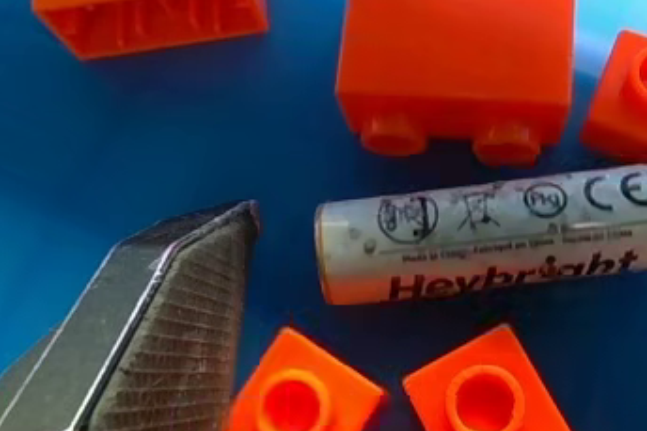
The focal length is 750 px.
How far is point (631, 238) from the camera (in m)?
0.100
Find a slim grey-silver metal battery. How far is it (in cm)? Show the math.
Location: (504, 230)
Opposite edges: (499, 183), (512, 283)
Size in the image = √((512 − 499)² + (283 − 183)²) = 101 px
True size ≈ 1.4 cm
Distance from the camera = focal length × true size / size in the image = 750 × 1.4 / 101 = 10.4 cm
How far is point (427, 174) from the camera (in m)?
0.116
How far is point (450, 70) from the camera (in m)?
0.103
